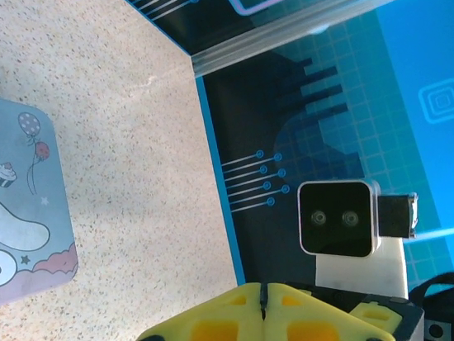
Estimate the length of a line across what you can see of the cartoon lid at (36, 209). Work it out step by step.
Real size: about 12.7 cm
Endpoints: (36, 109), (36, 291)
Apparent size = 291 - 109 = 182 px
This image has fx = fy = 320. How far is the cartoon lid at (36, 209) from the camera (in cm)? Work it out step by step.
Distance = focal length * real size / apparent size = 320 * 12.7 / 182 = 22.3 cm
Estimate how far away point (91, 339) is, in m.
0.309
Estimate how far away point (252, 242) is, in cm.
72.0
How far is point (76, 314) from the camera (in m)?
0.301
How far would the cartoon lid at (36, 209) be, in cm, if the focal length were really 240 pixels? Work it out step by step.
Distance = focal length * real size / apparent size = 240 * 12.7 / 182 = 16.7 cm
